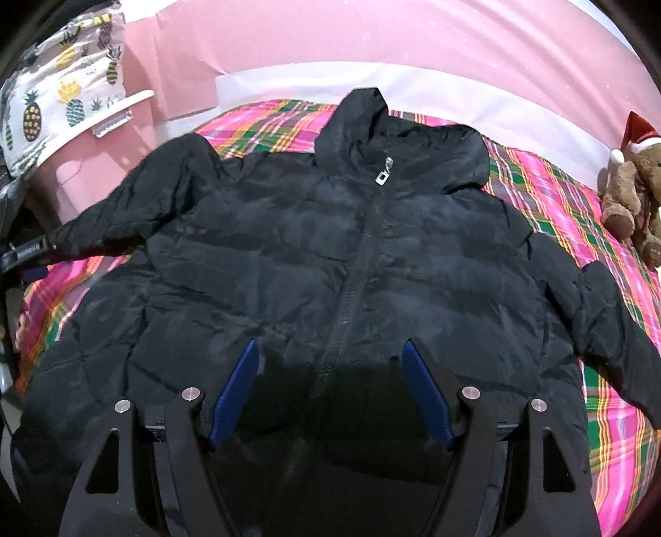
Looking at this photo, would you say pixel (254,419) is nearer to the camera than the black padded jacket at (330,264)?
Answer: yep
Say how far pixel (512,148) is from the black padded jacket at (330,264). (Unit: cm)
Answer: 71.6 cm
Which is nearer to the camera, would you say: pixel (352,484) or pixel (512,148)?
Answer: pixel (352,484)
